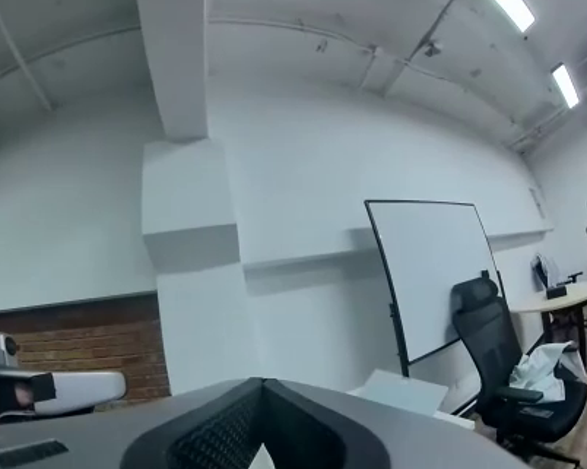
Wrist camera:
closer to viewer the spot at (200, 421) vs the spot at (98, 161)	The spot at (200, 421)
farther from viewpoint the spot at (431, 174) vs the spot at (266, 351)	The spot at (431, 174)
line length the spot at (75, 352) to the spot at (359, 126)	253.4 cm
farther target (the spot at (75, 352), the spot at (359, 126))	The spot at (359, 126)
depth reading for the spot at (424, 364)	127.9 cm
direct distance the spot at (98, 161)–the spot at (424, 364)	251.8 cm
d(the spot at (431, 174), the spot at (266, 351))	199.6 cm
